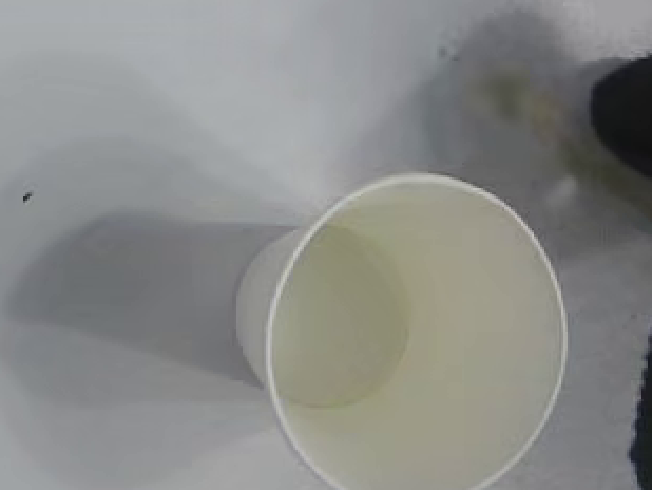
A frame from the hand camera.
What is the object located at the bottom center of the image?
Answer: It is a pale, off-white cup seen from above.
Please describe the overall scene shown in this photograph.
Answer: A pale, open-topped cup stands on a light grey or white surface and casts shadows to its left. Dark objects are partly visible along the right edge, and a blurred yellowish-brown patch appears near the upper right. A small dark speck lies on the surface at the far left.
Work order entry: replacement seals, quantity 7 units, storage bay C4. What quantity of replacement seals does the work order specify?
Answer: 7 units
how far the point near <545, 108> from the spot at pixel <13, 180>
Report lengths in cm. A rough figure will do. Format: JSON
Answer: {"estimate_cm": 16}
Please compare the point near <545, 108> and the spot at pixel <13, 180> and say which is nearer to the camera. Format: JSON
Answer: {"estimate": "spot at pixel <13, 180>"}
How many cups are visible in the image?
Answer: One cup
